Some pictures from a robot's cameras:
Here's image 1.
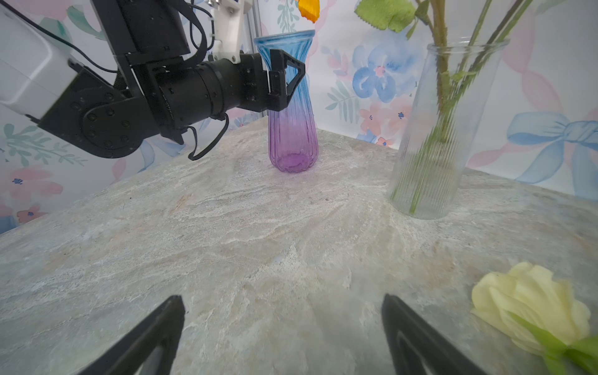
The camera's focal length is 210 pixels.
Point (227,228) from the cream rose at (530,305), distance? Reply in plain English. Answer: A straight line from point (227,228) to the cream rose at (530,305) would be 334 millimetres long.
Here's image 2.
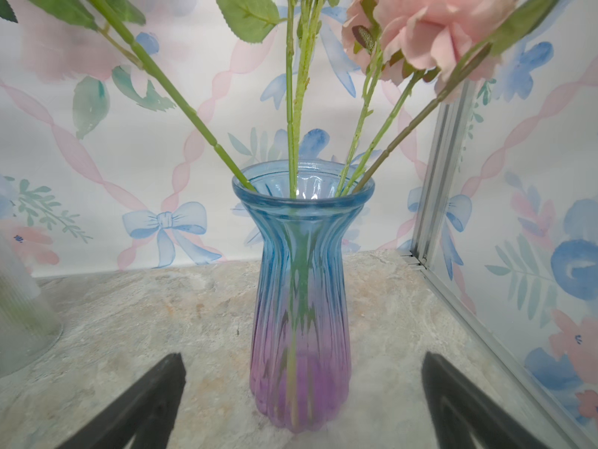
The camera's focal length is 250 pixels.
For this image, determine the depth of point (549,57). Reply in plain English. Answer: The distance from the camera to point (549,57) is 296 millimetres.
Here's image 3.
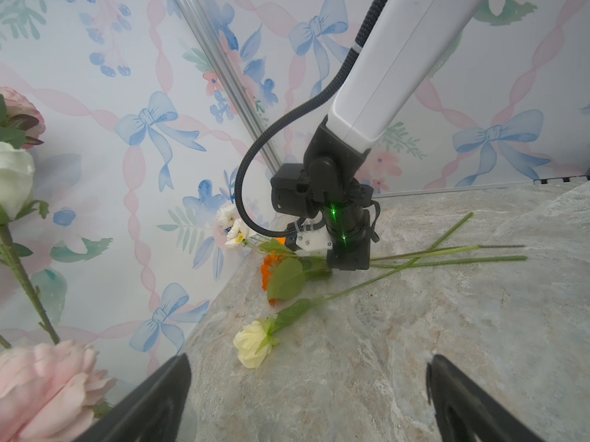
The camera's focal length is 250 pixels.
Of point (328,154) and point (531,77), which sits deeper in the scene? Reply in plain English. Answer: Of point (328,154) and point (531,77), the one farther from the camera is point (531,77).
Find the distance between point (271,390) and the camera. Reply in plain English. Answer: The camera sees point (271,390) at a depth of 397 millimetres.
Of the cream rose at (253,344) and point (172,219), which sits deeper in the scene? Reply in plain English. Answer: Of the cream rose at (253,344) and point (172,219), the more remote from the camera is point (172,219).
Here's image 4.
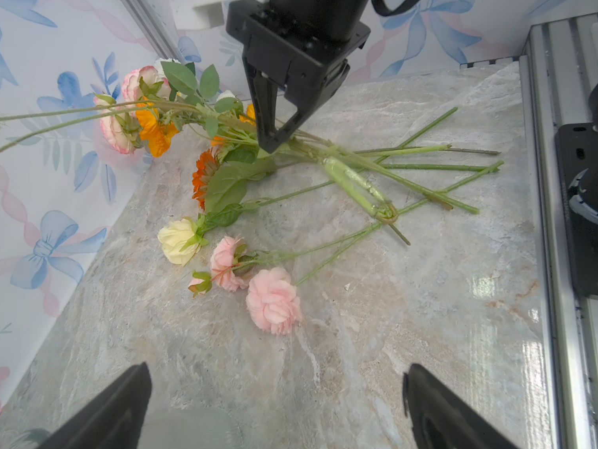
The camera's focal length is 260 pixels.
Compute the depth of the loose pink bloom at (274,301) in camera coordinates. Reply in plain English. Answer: From the lens, the loose pink bloom at (274,301) is about 303 millimetres away.
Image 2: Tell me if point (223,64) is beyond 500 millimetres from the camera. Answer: No.
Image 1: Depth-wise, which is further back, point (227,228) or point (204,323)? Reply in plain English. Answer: For point (227,228) versus point (204,323), the deeper object is point (227,228).
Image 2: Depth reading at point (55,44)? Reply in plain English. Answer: Point (55,44) has a depth from the camera of 346 millimetres.
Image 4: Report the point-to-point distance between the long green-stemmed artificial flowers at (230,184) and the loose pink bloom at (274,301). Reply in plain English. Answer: The distance from the long green-stemmed artificial flowers at (230,184) to the loose pink bloom at (274,301) is 228 millimetres.
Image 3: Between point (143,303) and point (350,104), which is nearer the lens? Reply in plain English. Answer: Looking at point (350,104) and point (143,303), what sits nearer the lens is point (350,104).
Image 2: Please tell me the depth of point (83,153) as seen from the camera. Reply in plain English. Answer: The estimated depth of point (83,153) from the camera is 401 millimetres.
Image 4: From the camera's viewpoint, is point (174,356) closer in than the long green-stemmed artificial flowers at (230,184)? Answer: Yes.
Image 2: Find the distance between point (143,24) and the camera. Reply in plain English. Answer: The z-distance from the camera to point (143,24) is 350 millimetres.
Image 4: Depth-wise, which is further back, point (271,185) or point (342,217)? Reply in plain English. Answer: Between point (271,185) and point (342,217), the more distant from the lens is point (271,185).
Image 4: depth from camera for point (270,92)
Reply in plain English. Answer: The distance from the camera to point (270,92) is 214 millimetres.
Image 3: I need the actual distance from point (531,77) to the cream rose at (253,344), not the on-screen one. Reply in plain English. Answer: Taking depth into account, point (531,77) and the cream rose at (253,344) are 640 millimetres apart.
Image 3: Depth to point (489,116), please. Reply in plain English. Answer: Looking through the camera, point (489,116) is about 467 millimetres away.
